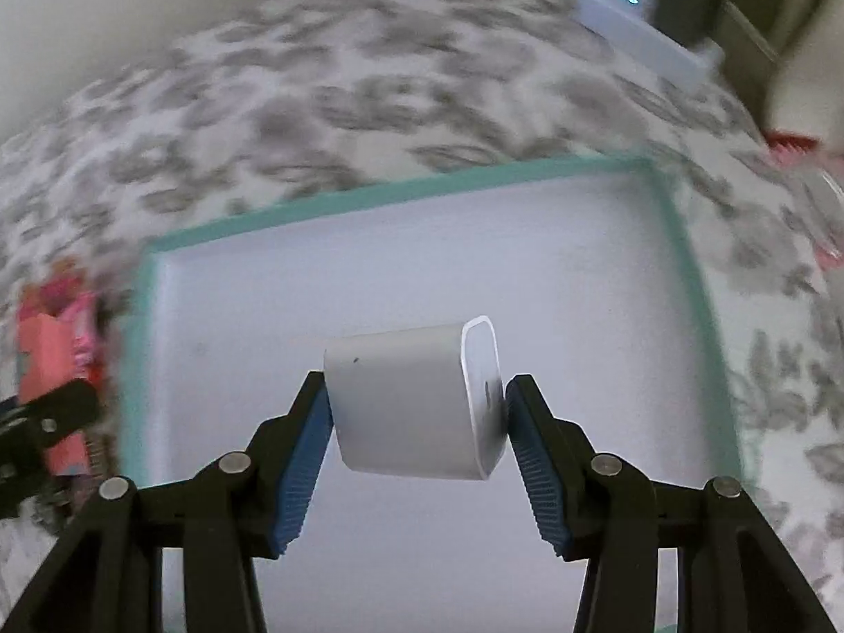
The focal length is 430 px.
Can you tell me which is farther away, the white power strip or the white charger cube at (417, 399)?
The white power strip
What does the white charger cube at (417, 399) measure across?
46 millimeters
